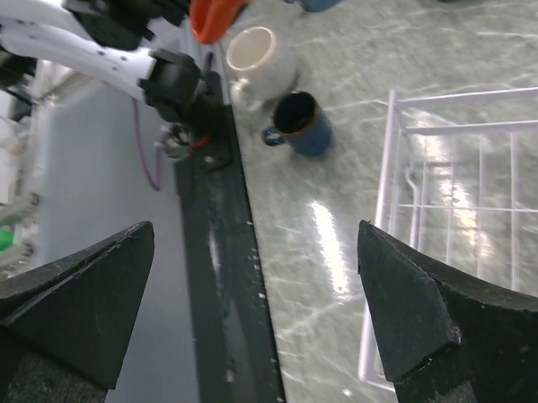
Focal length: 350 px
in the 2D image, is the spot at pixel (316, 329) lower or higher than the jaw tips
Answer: The spot at pixel (316, 329) is lower in the 2D image.
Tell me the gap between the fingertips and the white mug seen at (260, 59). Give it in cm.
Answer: The distance from the fingertips to the white mug seen at (260, 59) is 44.7 centimetres.
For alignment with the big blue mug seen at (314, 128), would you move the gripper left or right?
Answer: The big blue mug seen at (314, 128) is positioned to the gripper's right.
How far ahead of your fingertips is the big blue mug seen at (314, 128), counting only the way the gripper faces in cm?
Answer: Ignoring sideways offset, the big blue mug seen at (314, 128) is ahead of the fingertips along the gripper's pointing direction by 25.3 centimetres.
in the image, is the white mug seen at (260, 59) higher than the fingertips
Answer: Yes.
